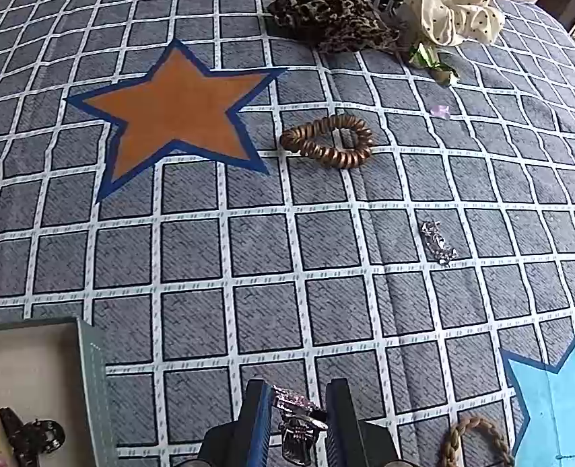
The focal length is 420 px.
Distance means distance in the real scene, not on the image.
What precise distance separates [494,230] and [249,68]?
0.219 metres

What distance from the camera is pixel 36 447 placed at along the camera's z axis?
15.4 centimetres

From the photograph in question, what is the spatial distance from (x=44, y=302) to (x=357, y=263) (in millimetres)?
183

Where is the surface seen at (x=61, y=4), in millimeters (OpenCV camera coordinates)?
(-235, -249, 343)

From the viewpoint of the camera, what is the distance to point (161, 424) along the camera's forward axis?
7.31 inches

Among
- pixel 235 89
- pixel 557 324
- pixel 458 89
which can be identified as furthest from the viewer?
pixel 458 89

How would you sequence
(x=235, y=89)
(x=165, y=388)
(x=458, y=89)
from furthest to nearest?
(x=458, y=89), (x=235, y=89), (x=165, y=388)

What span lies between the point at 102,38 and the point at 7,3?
18.9 cm

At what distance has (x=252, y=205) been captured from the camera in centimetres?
24.9

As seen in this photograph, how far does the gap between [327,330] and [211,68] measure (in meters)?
0.216

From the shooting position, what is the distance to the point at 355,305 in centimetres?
22.7

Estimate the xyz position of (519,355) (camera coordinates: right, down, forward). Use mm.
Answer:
(148, 74, 226)

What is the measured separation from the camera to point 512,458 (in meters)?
0.187

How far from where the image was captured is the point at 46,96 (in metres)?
0.273

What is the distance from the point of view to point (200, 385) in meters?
0.198

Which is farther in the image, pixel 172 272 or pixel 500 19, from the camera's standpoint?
pixel 500 19

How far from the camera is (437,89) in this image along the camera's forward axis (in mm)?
327

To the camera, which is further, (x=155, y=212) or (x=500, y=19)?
(x=500, y=19)

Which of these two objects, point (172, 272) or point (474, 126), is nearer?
point (172, 272)

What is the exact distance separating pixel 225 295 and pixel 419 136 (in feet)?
0.605

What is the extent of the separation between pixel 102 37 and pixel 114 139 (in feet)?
0.436

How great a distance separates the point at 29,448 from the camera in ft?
0.499

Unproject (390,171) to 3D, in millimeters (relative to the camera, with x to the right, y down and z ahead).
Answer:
(69, -43, 273)
